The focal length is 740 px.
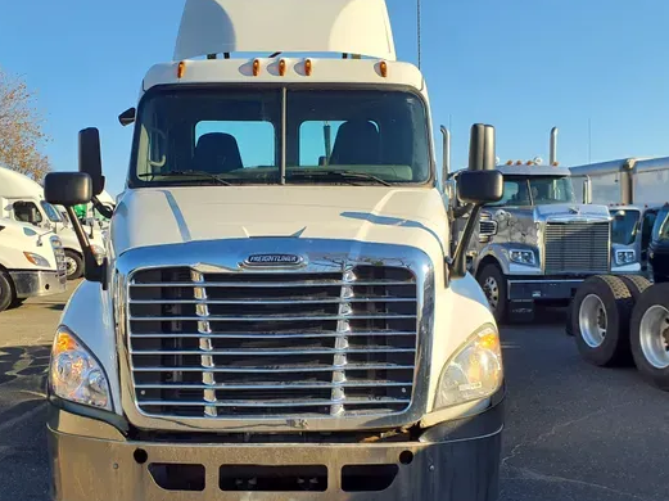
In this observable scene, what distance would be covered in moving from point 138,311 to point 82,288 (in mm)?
762

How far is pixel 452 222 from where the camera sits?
204 inches

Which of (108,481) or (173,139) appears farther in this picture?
(173,139)

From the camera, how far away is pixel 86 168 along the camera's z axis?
201 inches

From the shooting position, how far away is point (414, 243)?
11.9ft

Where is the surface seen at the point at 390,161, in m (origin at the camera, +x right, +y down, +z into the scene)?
(0.37, -0.58, 4.87)

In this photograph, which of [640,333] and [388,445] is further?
[640,333]

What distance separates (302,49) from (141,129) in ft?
5.51

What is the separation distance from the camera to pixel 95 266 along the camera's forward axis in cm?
409

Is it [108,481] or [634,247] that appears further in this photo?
[634,247]

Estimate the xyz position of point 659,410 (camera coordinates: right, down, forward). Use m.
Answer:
(2.79, 1.38, 6.44)

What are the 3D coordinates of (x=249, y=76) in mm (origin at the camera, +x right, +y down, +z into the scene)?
(-566, -1160, 4986)

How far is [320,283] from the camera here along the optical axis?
134 inches

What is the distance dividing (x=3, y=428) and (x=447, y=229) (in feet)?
12.9

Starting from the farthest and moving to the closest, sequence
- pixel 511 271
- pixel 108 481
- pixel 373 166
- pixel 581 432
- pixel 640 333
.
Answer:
1. pixel 511 271
2. pixel 640 333
3. pixel 581 432
4. pixel 373 166
5. pixel 108 481

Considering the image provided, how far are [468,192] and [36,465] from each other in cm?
341

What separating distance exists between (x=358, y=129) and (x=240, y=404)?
7.35 ft

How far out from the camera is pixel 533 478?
4.81m

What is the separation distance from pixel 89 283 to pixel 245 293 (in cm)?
111

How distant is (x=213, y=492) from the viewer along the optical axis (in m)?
3.24

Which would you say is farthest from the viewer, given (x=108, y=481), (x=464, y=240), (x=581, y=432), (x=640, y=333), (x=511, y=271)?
(x=511, y=271)

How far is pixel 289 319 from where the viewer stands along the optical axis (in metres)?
3.41

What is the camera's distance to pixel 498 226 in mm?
12261
